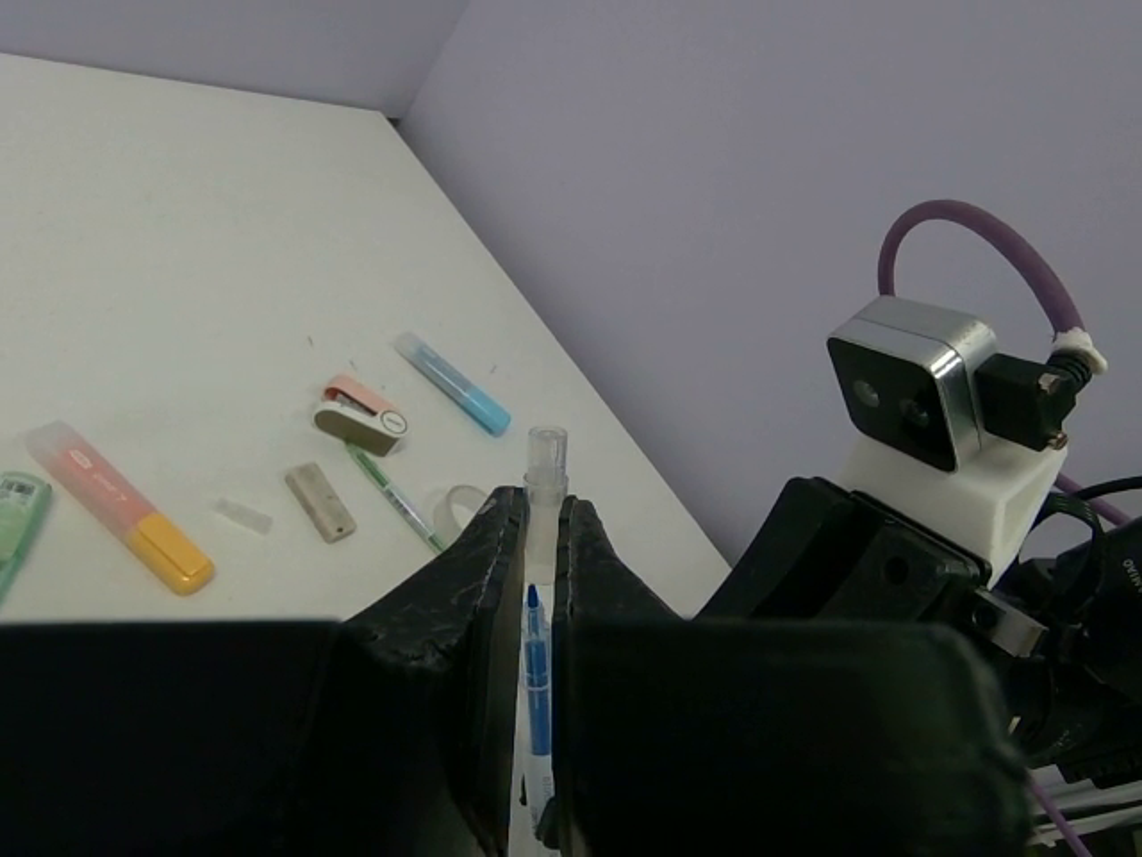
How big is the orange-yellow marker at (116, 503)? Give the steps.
Real size ≈ 12.4 cm
Edges: (39, 429), (203, 586)
Apparent size = √((203 − 39)² + (586 − 429)²) = 227 px
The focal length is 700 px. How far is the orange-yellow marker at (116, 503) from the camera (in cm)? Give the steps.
Depth = focal length × real size / apparent size = 700 × 12.4 / 227 = 38.2 cm
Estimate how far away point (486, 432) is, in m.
0.605
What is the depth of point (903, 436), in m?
0.203
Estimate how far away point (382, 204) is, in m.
0.709
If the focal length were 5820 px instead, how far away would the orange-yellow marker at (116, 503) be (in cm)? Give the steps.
Depth = focal length × real size / apparent size = 5820 × 12.4 / 227 = 317.9 cm
